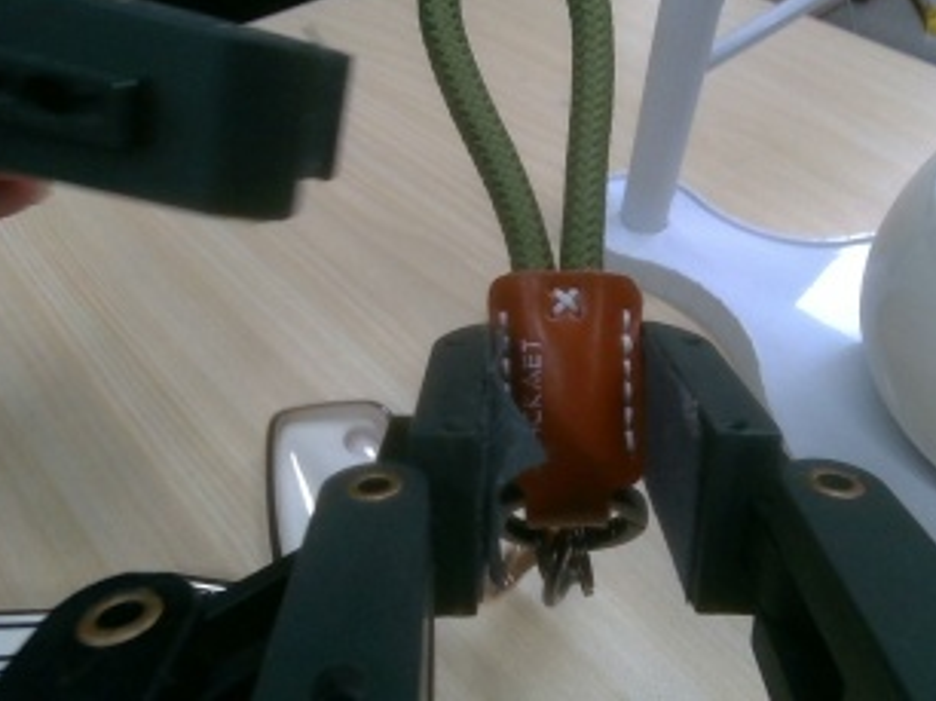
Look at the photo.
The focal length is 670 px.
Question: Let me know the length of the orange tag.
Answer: About 3 centimetres

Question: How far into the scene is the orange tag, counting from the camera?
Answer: About 9 centimetres

